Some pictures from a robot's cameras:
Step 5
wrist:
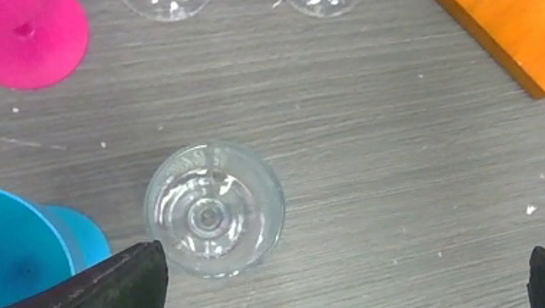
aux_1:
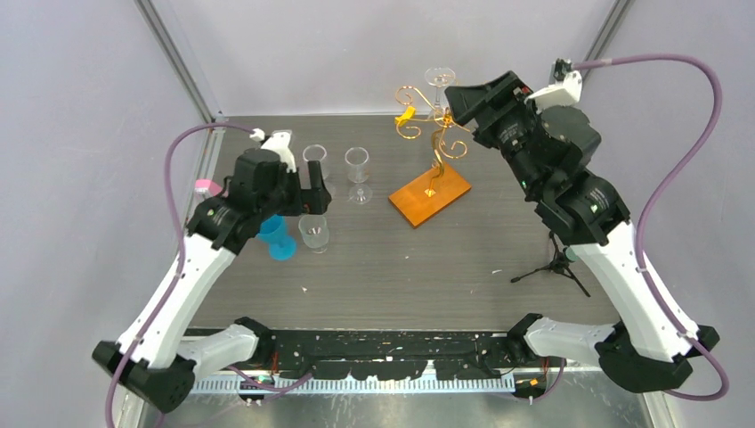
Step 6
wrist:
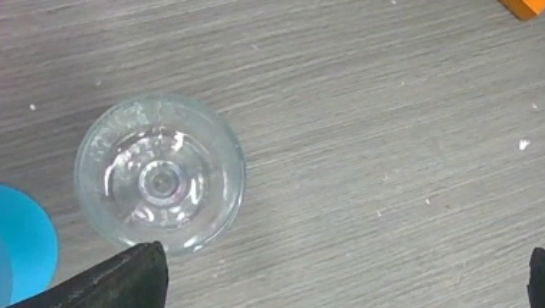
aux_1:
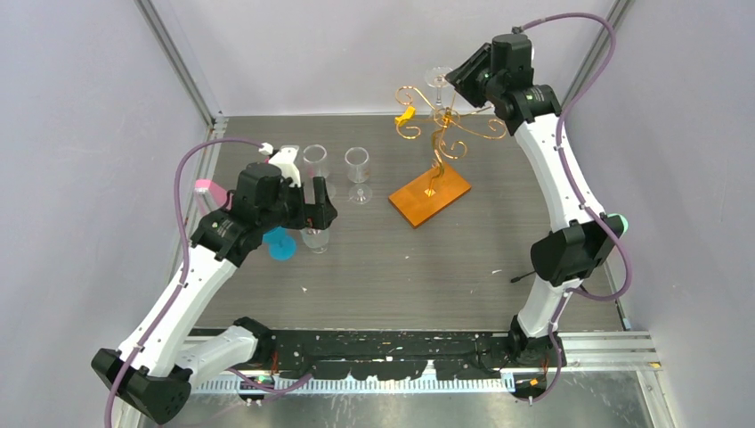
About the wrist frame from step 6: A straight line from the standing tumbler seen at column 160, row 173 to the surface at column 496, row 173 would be 9.5in long.
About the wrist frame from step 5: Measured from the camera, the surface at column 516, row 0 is 17.7in away.
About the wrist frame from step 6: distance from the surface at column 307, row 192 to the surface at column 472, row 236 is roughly 4.6in
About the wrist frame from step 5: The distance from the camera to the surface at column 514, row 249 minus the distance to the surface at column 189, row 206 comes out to 5.0in.
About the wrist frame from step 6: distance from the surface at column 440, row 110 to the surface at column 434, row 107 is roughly 0.2in
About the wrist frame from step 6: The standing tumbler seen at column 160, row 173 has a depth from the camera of 10.5in.
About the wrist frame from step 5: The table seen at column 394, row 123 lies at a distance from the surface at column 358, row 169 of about 1.7in.
